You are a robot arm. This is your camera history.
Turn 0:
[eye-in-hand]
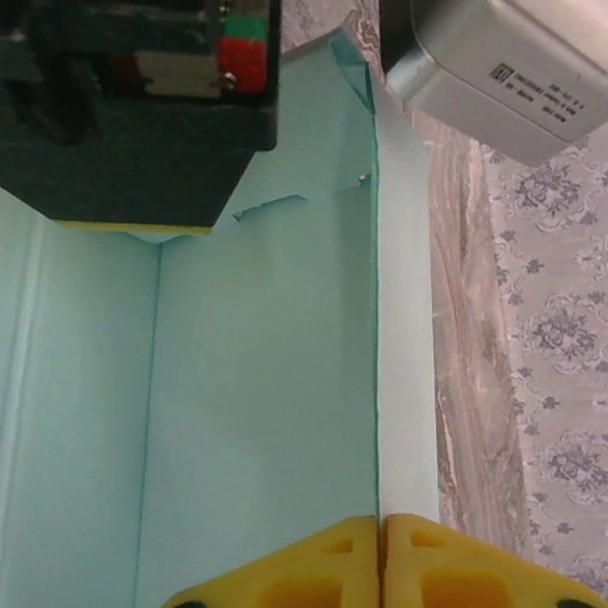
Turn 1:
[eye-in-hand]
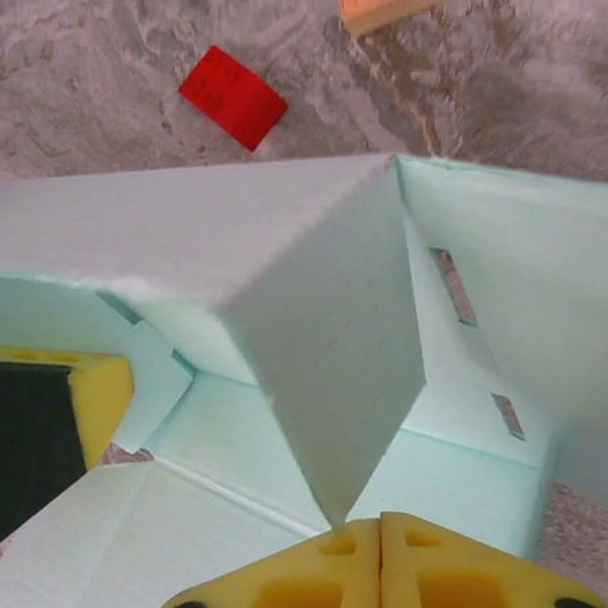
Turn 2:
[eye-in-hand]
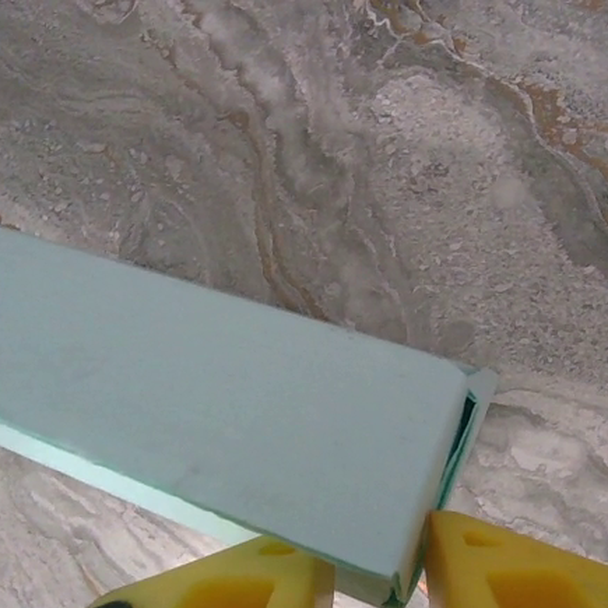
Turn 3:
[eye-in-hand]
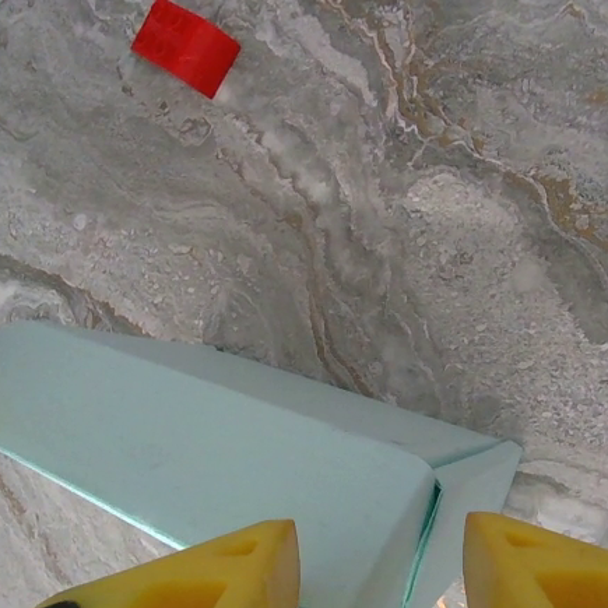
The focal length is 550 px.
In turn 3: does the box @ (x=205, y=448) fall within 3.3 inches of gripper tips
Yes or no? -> Yes
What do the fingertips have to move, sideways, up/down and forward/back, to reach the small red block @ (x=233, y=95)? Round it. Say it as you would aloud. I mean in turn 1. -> Left three inches, then up three inches, then forward nine inches
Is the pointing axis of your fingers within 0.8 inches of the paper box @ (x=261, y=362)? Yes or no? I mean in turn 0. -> No
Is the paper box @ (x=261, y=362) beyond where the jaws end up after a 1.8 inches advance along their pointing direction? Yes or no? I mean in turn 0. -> Yes
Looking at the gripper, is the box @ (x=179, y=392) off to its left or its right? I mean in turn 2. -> Left
